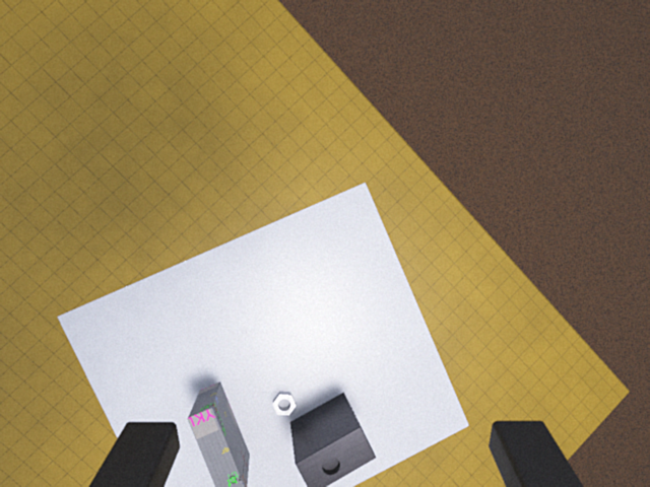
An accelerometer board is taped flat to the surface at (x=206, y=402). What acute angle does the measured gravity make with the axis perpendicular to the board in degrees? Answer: 90 deg
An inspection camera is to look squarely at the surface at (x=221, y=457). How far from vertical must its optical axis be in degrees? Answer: 0 deg
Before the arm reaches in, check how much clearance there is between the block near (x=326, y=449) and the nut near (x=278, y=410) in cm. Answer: 1.1 centimeters
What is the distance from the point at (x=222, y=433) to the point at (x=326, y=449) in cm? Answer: 8.7 centimeters
